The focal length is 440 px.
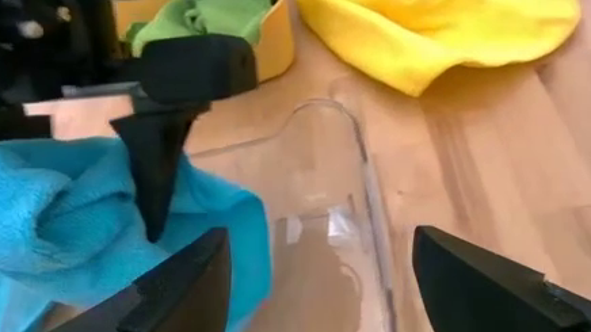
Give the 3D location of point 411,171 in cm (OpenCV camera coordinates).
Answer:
(9.1, 0.5, 34.8)

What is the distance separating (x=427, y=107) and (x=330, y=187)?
0.109m

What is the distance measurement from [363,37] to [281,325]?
9.89 inches

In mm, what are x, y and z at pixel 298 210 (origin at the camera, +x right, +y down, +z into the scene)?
(2, 36, 353)

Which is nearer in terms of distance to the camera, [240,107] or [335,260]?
[335,260]

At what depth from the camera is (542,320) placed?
0.062 m

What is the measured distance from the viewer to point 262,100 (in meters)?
0.437

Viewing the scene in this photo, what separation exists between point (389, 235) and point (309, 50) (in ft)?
0.738

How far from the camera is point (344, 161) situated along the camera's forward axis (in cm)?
36.9

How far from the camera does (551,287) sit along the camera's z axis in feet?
0.241

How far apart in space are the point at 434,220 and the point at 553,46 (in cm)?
17.6

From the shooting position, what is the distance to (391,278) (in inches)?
11.88

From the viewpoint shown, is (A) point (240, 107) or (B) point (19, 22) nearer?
(B) point (19, 22)

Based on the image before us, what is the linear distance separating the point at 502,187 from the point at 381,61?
0.141 meters

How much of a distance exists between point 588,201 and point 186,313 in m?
0.305

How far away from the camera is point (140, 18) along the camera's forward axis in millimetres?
459

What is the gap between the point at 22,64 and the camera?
0.547 ft

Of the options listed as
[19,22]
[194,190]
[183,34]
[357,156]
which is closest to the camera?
[19,22]

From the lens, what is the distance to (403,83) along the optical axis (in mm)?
363

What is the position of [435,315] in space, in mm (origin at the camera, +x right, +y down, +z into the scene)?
(30, 32, 93)

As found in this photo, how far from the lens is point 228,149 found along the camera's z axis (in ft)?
1.350

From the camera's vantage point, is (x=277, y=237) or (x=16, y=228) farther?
(x=277, y=237)

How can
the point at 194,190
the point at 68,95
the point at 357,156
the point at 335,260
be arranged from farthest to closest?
the point at 357,156 > the point at 335,260 > the point at 194,190 > the point at 68,95
